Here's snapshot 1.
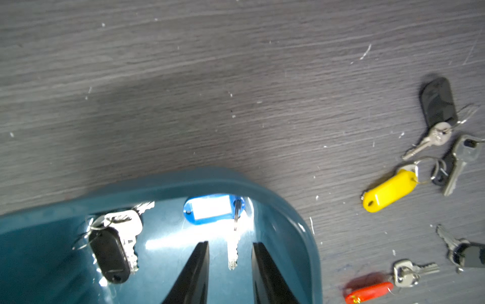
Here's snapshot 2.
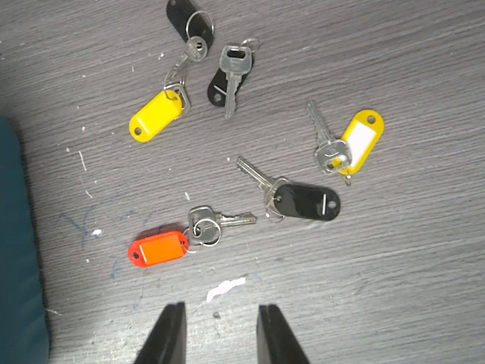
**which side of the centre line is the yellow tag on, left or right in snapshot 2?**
left

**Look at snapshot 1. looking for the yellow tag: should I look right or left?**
right

